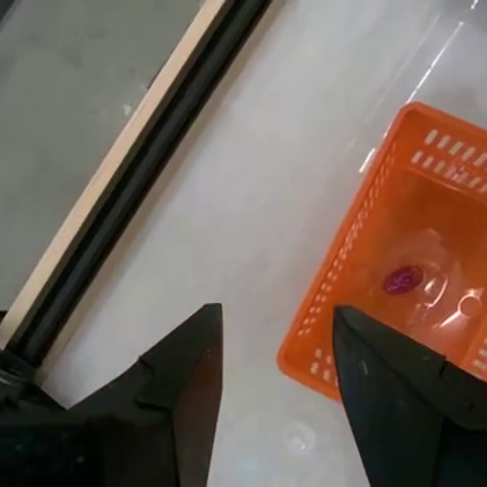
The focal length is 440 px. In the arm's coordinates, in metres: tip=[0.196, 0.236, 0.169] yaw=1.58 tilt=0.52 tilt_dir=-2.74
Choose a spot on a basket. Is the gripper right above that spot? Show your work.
Basket: pixel (452, 291)
Spot straight below the gripper: (308, 314)
Error right in the picture ≈ 0.082 m
Error up in the picture ≈ 0.013 m
Picture right, in the arm's axes = (cos(yaw), sin(yaw)) = (cos(1.58), sin(1.58)) = (-0.009, 1.000)
Picture up, in the arm's axes = (-sin(yaw), cos(yaw)) = (-1.000, -0.009)
Move = error right × picture right + error up × picture up = 0.082 × (-0.009, 1.000) + 0.013 × (-1.000, -0.009) = (-0.014, 0.082) m
Target = tip + move = (0.196, 0.236) + (-0.014, 0.082) = (0.182, 0.318) m
Length of the move = √((-0.014)² + 0.082²) = 0.083 m
Lined up (within 0.02 m)? 0.083 ≥ 0.02, so no
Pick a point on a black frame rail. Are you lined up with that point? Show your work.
Black frame rail: pixel (114, 203)
Spot straight below the gripper: (308, 314)
Error right in the picture ≈ -0.130 m
Error up in the picture ≈ 0.072 m
Picture right, in the arm's axes = (cos(yaw), sin(yaw)) = (cos(1.58), sin(1.58)) = (-0.009, 1.000)
Picture up, in the arm's axes = (-sin(yaw), cos(yaw)) = (-1.000, -0.009)
Move = error right × picture right + error up × picture up = -0.130 × (-0.009, 1.000) + 0.072 × (-1.000, -0.009) = (-0.071, -0.131) m
Target = tip + move = (0.196, 0.236) + (-0.071, -0.131) = (0.125, 0.105) m
Length of the move = √((-0.071)² + (-0.131)²) = 0.149 m
Lined up (within 0.02 m)? 0.149 ≥ 0.02, so no
